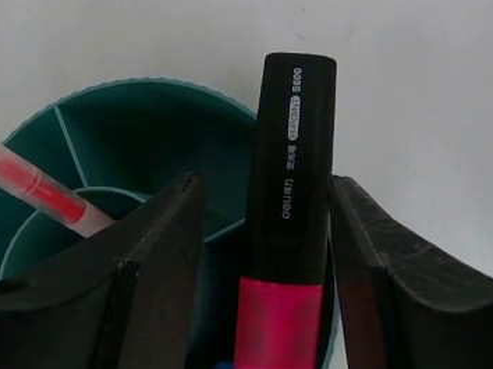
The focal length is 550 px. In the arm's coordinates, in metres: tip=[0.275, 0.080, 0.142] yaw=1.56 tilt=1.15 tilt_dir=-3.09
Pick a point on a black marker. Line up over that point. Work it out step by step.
Black marker: pixel (287, 213)
Where the gripper would land: (278, 187)
Error right in the image ≈ 0.003 m
Error up in the image ≈ -0.009 m
Image right, in the arm's axes = (cos(yaw), sin(yaw)) = (cos(1.56), sin(1.56)) = (0.011, 1.000)
Image up, in the arm's axes = (-sin(yaw), cos(yaw)) = (-1.000, 0.011)
Move = error right · image right + error up · image up = 0.003 · (0.011, 1.000) + (-0.009) · (-1.000, 0.011) = (0.009, 0.003) m
Goal = tip + move = (0.275, 0.080) + (0.009, 0.003) = (0.284, 0.083) m
Distance to move = √(0.009² + 0.003²) = 0.009 m
Lined up to begin with (within 0.02 m)? 0.009 < 0.02, so yes
